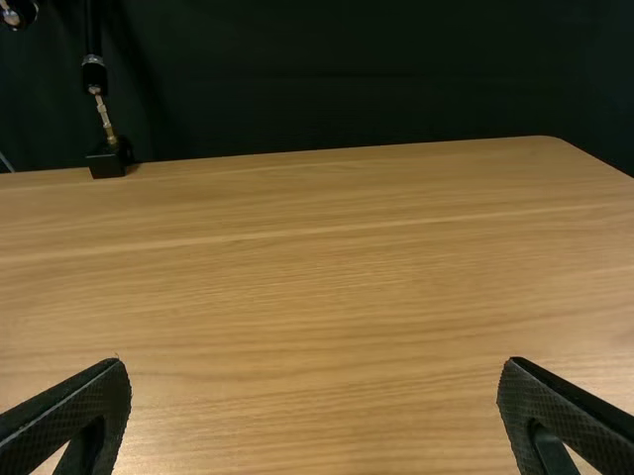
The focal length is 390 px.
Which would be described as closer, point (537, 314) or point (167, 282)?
point (537, 314)

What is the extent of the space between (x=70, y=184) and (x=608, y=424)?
62.3cm

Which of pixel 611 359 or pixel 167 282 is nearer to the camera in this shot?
pixel 611 359

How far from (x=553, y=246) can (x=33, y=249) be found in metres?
0.537

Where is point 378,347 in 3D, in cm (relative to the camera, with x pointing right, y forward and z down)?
(5.0, 28.4, 8.0)

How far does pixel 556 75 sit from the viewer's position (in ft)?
2.079

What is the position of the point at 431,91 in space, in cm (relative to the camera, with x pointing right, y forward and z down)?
(20.4, 64.5, -25.0)

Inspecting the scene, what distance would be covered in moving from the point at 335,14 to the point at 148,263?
0.466 meters

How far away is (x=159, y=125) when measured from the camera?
668 mm

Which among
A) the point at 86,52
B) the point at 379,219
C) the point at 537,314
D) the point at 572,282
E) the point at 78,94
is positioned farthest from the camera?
the point at 78,94

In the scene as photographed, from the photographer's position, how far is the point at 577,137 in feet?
2.267

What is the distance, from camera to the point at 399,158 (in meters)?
0.569

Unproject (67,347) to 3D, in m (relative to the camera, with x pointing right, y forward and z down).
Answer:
(-0.187, 0.294, 0.084)

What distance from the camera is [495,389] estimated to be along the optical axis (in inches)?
9.89

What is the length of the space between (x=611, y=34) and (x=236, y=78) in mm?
602

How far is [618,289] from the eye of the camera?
0.324m

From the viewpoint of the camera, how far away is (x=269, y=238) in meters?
0.407

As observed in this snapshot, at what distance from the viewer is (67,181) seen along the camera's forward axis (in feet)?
1.798

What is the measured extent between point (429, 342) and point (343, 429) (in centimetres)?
9.5

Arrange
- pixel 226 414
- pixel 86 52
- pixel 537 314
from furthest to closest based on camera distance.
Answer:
pixel 86 52 > pixel 537 314 > pixel 226 414

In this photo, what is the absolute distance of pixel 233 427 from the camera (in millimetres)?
236

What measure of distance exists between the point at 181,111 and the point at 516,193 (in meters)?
0.534

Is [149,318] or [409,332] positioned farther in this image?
[149,318]
